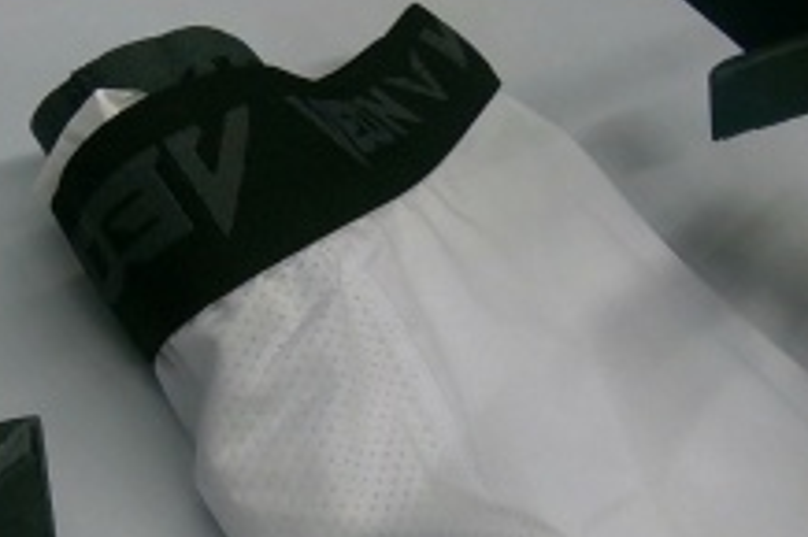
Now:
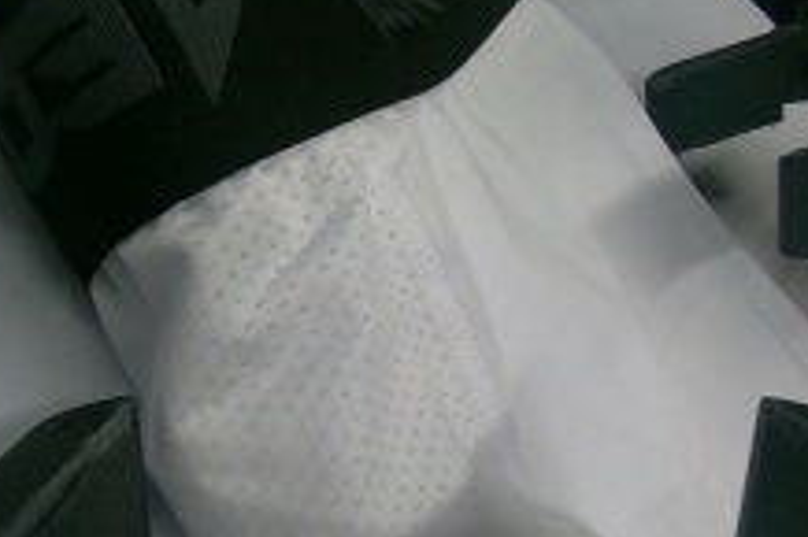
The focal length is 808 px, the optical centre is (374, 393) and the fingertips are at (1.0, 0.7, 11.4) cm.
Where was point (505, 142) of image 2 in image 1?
[480, 221]
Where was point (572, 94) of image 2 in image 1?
[541, 172]
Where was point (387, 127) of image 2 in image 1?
[362, 232]
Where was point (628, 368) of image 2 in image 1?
[584, 397]
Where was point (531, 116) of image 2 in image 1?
[504, 196]
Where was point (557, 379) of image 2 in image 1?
[517, 410]
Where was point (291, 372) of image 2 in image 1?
[291, 416]
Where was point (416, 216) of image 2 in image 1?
[385, 296]
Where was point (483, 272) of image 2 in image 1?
[449, 331]
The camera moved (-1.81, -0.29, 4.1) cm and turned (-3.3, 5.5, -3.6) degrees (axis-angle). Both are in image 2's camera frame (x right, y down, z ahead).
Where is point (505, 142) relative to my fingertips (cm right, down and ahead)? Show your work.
In image 1: (480, 221)
Lens distortion: small
Corrected for the turn = (480, 221) rotated by (3.3, -5.5, 3.6) degrees = (415, 178)
Parallax in x = 415 - 505 = -90 px
Pixels from centre = 415 - 374 = 41 px
Depth = (focal length * move right - pixels from centre * move ahead) / parallax = (808 * (-1.81) - 41 * 4.1) / (-90) = (-1462.48 - 168.1) / (-90) = -1630.58 / (-90) = 18.1 cm
Right of the camera = (x - centre x) * depth / focal length = (505 - 374) * 18.1 / 808 = 2.9 cm
Down from the camera = (y - centre y) * depth / focal length = (142 - 393) * 18.1 / 808 = -5.6 cm
From the fingertips = (right, down, depth) - fingertips = (2.9, -5.6, 18.1) - (1.0, 0.7, 11.4) = (1.9, -6.3, 6.7) cm
If I closed now, would that point be between the fingertips? no
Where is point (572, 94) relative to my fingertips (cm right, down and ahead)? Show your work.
In image 1: (541, 172)
Lens distortion: small
Corrected for the turn = (541, 172) rotated by (3.3, -5.5, 3.6) degrees = (479, 134)
Parallax in x = 479 - 572 = -93 px
Pixels from centre = 479 - 374 = 105 px
Depth = (focal length * move right - pixels from centre * move ahead) / parallax = (808 * (-1.81) - 105 * 4.1) / (-93) = (-1462.48 - 430.5) / (-93) = -1892.98 / (-93) = 20.4 cm
Right of the camera = (x - centre x) * depth / focal length = (572 - 374) * 20.4 / 808 = 5.0 cm
Down from the camera = (y - centre y) * depth / focal length = (94 - 393) * 20.4 / 808 = -7.5 cm
From the fingertips = (right, down, depth) - fingertips = (5.0, -7.5, 20.4) - (1.0, 0.7, 11.4) = (4.0, -8.2, 9.0) cm
If I closed now, would that point be between the fingertips? no
